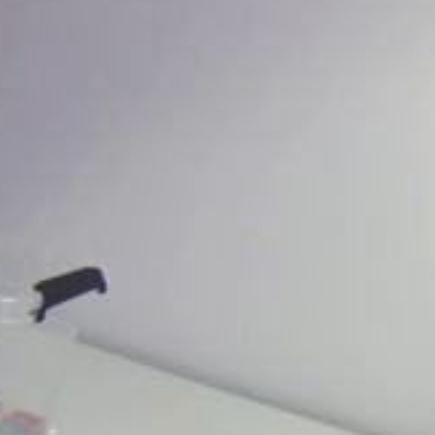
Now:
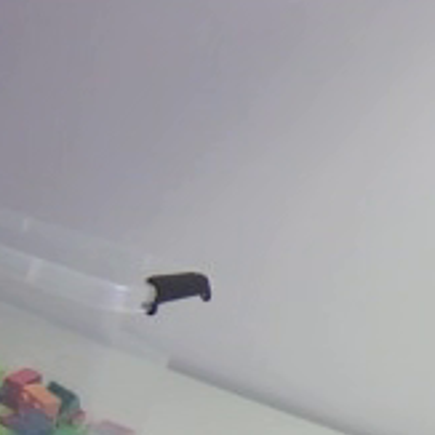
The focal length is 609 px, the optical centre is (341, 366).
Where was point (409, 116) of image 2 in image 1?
[318, 84]
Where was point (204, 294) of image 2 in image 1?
[99, 288]
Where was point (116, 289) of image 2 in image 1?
[2, 302]
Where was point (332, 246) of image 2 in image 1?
[241, 218]
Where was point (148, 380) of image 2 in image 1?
[52, 372]
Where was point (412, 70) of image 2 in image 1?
[321, 38]
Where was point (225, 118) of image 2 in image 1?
[134, 93]
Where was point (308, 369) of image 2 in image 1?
[222, 340]
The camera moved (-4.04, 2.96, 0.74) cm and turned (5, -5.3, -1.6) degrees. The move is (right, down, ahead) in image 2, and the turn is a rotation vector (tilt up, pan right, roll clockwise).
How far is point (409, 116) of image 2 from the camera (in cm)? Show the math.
Match in image 1: (318, 84)
Lens distortion: too large to triangulate
Depth by eye ≈ 74.0 cm
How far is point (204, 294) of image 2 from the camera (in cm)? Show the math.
Match in image 1: (99, 288)
Lens distortion: too large to triangulate
Depth by eye ≈ 46.7 cm
